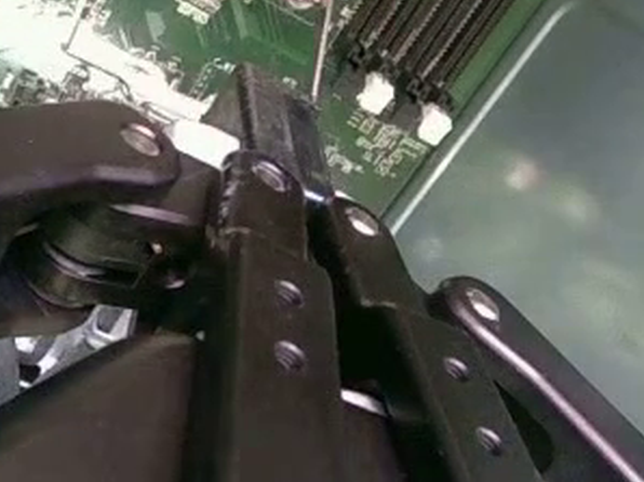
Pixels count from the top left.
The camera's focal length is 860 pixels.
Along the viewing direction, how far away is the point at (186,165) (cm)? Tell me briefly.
The estimated depth of the point at (186,165) from the camera is 12.1 cm.
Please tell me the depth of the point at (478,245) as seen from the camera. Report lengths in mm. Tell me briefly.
The point at (478,245) has a depth from the camera of 240 mm.
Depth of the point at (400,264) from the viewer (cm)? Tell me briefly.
The point at (400,264) appears at a camera distance of 13.0 cm.
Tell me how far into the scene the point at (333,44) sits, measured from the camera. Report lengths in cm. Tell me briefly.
The range from the camera to the point at (333,44) is 24.8 cm.
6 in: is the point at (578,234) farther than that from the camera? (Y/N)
Y.
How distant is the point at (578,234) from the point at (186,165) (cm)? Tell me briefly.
Measured point to point, the point at (186,165) and the point at (578,234) are 11.9 cm apart.
